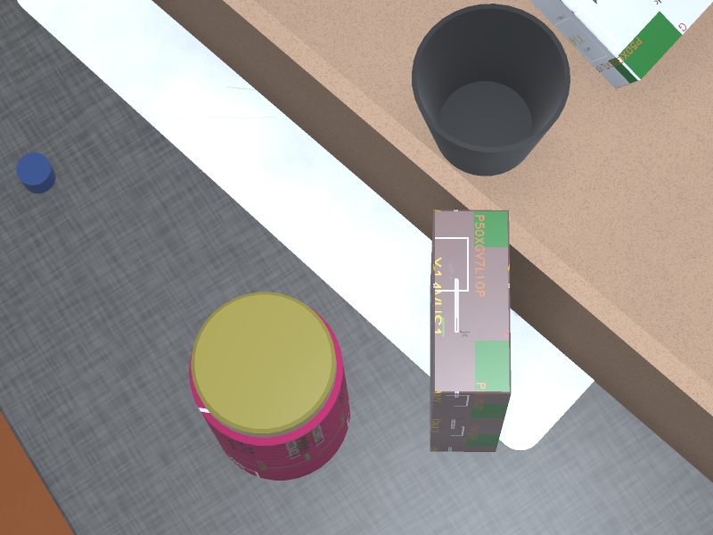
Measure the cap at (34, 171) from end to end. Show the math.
Physical size ≈ 2.5 cm
Edges: (24, 155), (47, 190)
Apparent size = √((47 - 24)² + (190 - 155)²) = 42 px
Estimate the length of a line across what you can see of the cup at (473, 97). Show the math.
Physical size ≈ 9.2 cm
Edges: (436, 143), (539, 20)
Apparent size = √((539 - 436)² + (143 - 20)²) = 160 px
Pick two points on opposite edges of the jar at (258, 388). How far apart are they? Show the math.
Physical size ≈ 8.0 cm
Edges: (194, 399), (344, 374)
Apparent size = √((344 - 194)² + (399 - 374)²) = 152 px
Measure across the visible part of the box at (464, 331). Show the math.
Physical size ≈ 4.0 cm
Edges: (430, 331), (510, 331)
Apparent size = 510 - 430 = 80 px
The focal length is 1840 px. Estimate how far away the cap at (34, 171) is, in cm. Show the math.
Distance = focal length × physical size / apparent size = 1840 × 2.5 / 42 = 109.5 cm
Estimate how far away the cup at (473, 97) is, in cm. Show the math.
Distance = focal length × physical size / apparent size = 1840 × 9.2 / 160 = 105.8 cm
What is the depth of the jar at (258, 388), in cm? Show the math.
Distance = focal length × physical size / apparent size = 1840 × 8.0 / 152 = 96.8 cm
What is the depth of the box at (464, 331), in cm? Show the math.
Distance = focal length × physical size / apparent size = 1840 × 4.0 / 80 = 92.0 cm
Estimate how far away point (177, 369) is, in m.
1.09
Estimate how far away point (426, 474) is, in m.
1.07
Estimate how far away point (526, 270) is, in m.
1.00
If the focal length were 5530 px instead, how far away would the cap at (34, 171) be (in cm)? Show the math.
Distance = focal length × physical size / apparent size = 5530 × 2.5 / 42 = 329.2 cm
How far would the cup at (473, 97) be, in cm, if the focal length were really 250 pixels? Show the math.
Distance = focal length × physical size / apparent size = 250 × 9.2 / 160 = 14.4 cm
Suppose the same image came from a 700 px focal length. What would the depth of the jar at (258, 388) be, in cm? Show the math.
Distance = focal length × physical size / apparent size = 700 × 8.0 / 152 = 36.8 cm
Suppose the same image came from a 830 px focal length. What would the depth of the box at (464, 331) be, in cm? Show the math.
Distance = focal length × physical size / apparent size = 830 × 4.0 / 80 = 41.5 cm
